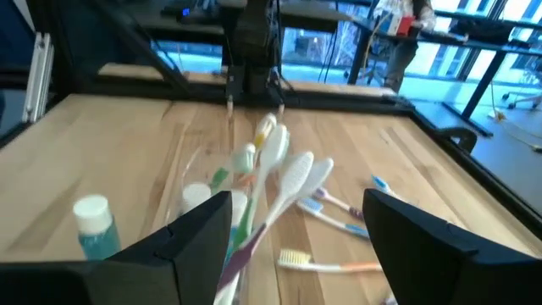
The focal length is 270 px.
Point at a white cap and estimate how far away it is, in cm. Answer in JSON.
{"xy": [91, 207], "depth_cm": 20.1}
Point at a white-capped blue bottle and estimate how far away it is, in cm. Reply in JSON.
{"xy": [98, 234], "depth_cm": 20.7}
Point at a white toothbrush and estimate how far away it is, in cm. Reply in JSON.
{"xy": [307, 204], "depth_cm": 35.2}
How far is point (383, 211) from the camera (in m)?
0.09
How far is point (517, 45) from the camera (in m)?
2.43
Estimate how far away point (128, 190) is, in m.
0.34
